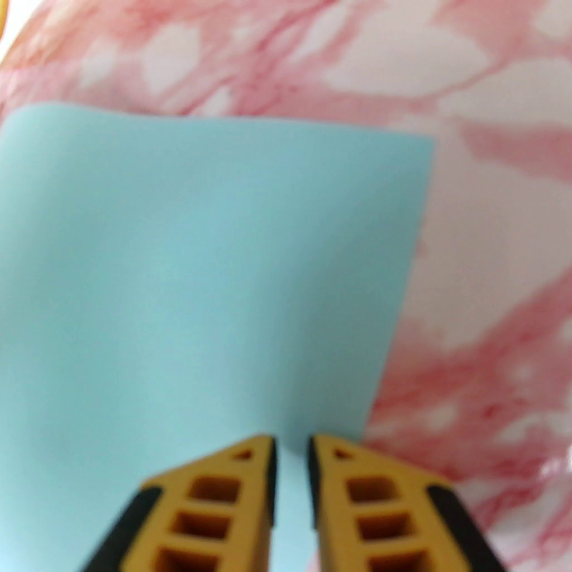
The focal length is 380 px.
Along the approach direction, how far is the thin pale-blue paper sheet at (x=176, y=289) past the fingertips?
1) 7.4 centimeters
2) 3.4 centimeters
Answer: 2
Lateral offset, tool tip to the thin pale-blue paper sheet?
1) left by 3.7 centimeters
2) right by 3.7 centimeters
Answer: 1
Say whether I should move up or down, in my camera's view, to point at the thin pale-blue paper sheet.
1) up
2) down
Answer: 1
